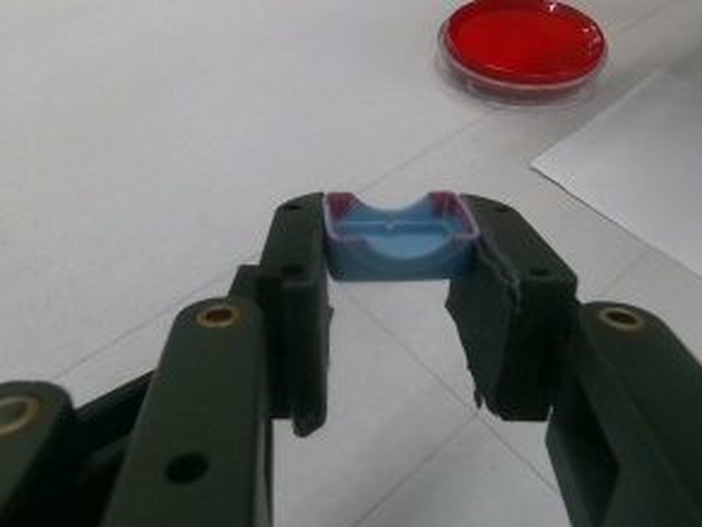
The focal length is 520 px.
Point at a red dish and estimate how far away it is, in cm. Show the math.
Location: (525, 44)
Edge pixels: (443, 49), (604, 49)
Size in pixels = 604 - 443 = 161 px
Real size: about 7.5 cm
Depth = focal length * real size / size in pixels = 520 * 7.5 / 161 = 24.2 cm
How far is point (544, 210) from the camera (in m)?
0.198
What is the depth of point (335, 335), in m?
0.165
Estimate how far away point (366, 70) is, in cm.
25.6
